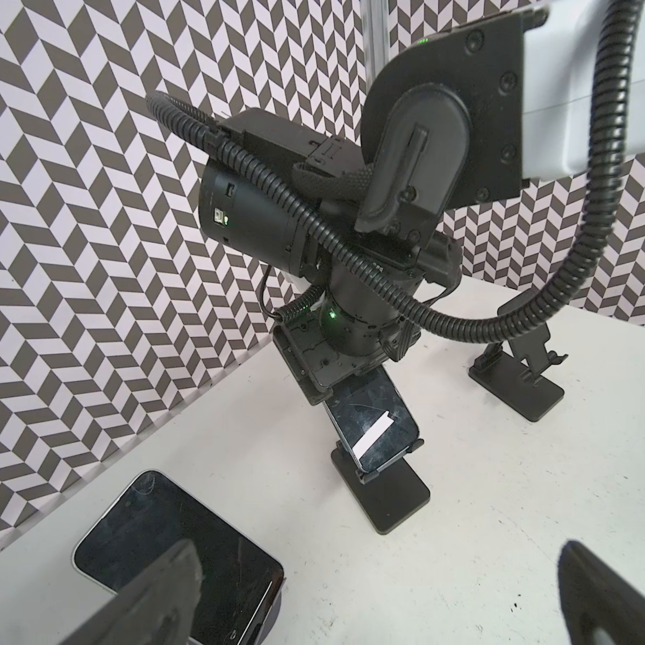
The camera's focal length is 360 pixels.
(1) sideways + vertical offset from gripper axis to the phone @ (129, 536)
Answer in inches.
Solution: 6.5 inches to the left, then 5.4 inches down
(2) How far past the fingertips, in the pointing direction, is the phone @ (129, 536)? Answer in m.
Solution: around 0.107 meters
